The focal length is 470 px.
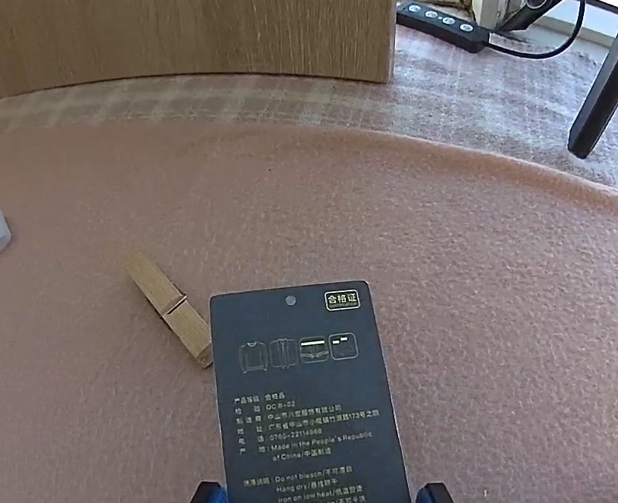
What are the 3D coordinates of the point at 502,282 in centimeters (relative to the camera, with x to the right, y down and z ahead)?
(7.9, 1.0, 18.2)

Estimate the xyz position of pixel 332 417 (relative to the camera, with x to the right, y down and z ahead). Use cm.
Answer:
(0.6, 4.5, 12.1)

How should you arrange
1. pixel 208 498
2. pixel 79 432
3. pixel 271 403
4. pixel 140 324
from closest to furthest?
1. pixel 208 498
2. pixel 271 403
3. pixel 79 432
4. pixel 140 324

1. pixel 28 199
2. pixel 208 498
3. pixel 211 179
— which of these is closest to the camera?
pixel 208 498

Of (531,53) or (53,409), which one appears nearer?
(53,409)

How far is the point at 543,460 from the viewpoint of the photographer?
139mm

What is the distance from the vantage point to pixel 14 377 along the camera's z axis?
186mm

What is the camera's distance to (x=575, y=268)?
18.3 centimetres

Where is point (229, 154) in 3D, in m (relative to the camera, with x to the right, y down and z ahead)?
(-0.041, -0.053, 0.244)

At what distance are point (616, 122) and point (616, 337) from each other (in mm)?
160

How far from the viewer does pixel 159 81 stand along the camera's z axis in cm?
30.7

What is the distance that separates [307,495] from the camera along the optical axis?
0.110 metres

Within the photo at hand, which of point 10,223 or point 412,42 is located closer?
point 10,223

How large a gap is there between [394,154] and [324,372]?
0.136 m

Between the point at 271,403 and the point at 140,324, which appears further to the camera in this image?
the point at 140,324

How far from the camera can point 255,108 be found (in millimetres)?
270

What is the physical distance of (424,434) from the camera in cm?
15.1

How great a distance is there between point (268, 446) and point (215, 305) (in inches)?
1.83

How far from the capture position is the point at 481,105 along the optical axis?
0.829 ft

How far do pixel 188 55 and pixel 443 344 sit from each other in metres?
0.248

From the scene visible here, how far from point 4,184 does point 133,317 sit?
0.174 m

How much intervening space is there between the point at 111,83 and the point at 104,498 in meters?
0.290

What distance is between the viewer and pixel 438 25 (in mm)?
296
